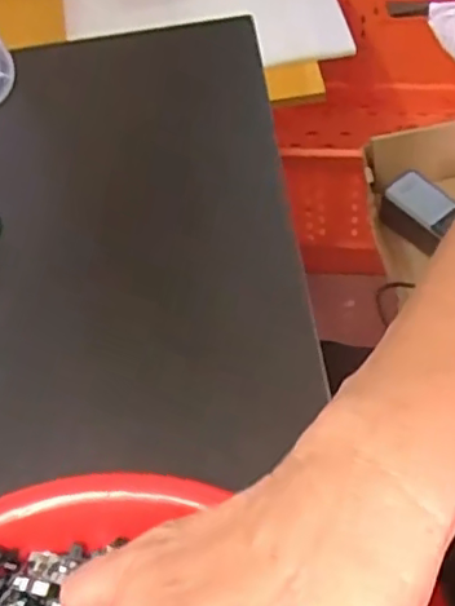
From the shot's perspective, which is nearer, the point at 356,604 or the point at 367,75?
the point at 356,604

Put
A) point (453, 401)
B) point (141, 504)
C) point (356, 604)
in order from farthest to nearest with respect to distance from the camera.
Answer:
point (141, 504)
point (453, 401)
point (356, 604)

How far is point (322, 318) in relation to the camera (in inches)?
49.34

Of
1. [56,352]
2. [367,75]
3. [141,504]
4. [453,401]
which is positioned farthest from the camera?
[367,75]

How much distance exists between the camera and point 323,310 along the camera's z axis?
1249 millimetres

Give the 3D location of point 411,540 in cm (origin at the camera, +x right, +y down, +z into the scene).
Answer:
(5.1, 6.6, 20.1)

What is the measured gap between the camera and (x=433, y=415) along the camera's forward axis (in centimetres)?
21.4

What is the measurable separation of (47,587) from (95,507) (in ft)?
0.106

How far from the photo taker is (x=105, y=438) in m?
0.585

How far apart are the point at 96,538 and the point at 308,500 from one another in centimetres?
11.9

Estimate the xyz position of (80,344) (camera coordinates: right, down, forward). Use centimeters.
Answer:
(-10.9, 3.1, 56.6)

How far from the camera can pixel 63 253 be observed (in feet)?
1.766

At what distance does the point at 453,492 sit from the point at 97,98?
14.32 inches

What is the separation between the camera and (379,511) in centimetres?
20.1

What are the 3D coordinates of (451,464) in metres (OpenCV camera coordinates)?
(0.066, 0.047, 0.209)

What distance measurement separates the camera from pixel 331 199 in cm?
108.5

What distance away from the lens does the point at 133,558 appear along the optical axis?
9.01 inches

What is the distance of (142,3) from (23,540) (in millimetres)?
775

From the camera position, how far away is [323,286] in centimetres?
123.5

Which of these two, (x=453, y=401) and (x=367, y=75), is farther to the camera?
(x=367, y=75)

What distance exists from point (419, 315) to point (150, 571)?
0.116 meters

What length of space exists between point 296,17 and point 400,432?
0.731 metres

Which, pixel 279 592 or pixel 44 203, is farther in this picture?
pixel 44 203
